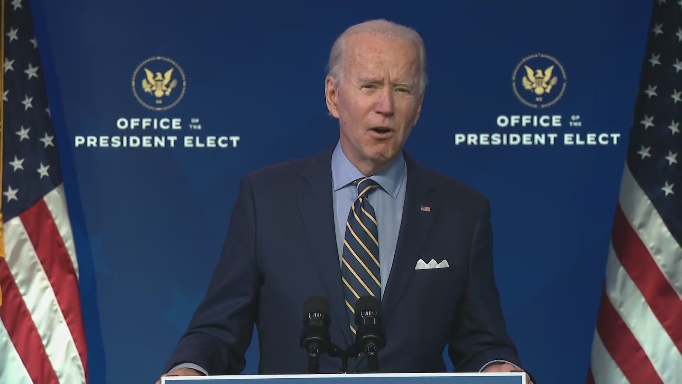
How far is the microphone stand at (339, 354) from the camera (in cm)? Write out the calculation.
Edge pixels: (331, 342), (350, 372)
Real size parallel to the image plane ≈ 6.4 cm
Size in pixels = √((350 - 331)² + (372 - 342)²) = 36 px
Focal length ≈ 4600 px
Distance from the camera = focal length · real size / size in pixels = 4600 · 6.4 / 36 = 817.8 cm
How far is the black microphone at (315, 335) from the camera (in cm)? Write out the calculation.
Edge pixels: (315, 296), (315, 373)
Real size parallel to the image plane ≈ 13.4 cm
Size in pixels = 373 - 296 = 77 px
Distance from the camera = focal length · real size / size in pixels = 4600 · 13.4 / 77 = 800.5 cm
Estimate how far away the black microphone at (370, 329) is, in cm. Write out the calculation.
Edge pixels: (368, 295), (372, 372)
Real size parallel to the image plane ≈ 13.3 cm
Size in pixels = √((372 - 368)² + (372 - 295)²) = 77 px
Distance from the camera = focal length · real size / size in pixels = 4600 · 13.3 / 77 = 794.5 cm
